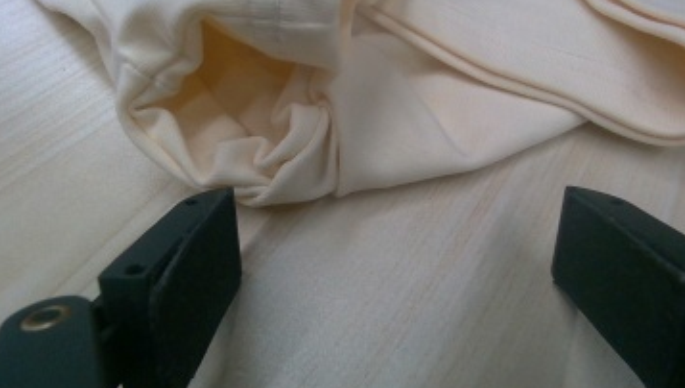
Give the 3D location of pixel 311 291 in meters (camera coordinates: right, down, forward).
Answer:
(-0.007, 0.023, 0.101)

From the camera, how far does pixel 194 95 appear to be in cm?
12.0

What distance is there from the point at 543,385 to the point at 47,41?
0.651 ft

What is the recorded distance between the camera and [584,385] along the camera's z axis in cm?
8.7

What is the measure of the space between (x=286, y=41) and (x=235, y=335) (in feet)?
0.214

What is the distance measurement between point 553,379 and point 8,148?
0.532 feet

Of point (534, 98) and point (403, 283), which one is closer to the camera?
point (403, 283)

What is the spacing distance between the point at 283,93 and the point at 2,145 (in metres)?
0.092

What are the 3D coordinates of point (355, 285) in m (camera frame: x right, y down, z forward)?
(0.003, 0.022, 0.101)

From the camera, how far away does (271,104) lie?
11.9 centimetres

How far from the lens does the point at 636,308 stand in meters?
0.067

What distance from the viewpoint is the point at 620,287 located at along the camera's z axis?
70 mm

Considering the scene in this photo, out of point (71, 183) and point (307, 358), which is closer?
point (307, 358)

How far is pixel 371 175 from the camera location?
4.23 inches

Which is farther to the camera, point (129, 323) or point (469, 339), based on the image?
point (469, 339)

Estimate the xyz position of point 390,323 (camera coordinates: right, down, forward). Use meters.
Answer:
(0.011, 0.030, 0.096)

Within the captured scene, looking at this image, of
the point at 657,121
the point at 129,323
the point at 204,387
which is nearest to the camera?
the point at 129,323

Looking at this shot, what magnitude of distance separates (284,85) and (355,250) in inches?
1.94

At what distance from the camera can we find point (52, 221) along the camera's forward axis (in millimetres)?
113

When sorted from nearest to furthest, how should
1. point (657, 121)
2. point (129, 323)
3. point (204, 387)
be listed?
point (129, 323) < point (204, 387) < point (657, 121)

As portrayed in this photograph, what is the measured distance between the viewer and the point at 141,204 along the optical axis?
4.56 inches

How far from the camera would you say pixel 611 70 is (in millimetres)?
121

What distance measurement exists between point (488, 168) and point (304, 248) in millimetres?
58
